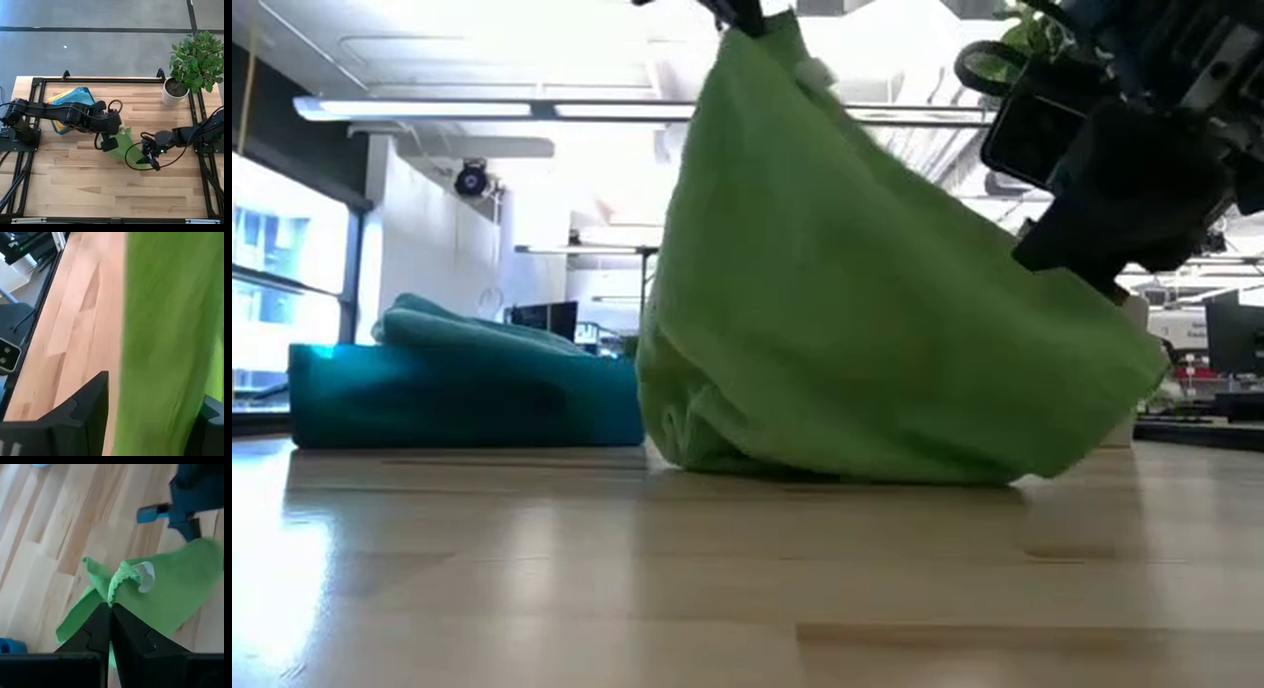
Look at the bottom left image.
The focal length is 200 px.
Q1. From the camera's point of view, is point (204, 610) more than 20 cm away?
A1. yep

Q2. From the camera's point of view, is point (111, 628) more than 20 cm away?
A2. nope

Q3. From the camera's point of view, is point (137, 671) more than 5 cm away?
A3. yep

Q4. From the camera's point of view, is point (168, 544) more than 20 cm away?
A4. yep

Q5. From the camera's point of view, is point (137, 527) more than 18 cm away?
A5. yep

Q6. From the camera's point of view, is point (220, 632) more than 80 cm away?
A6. nope

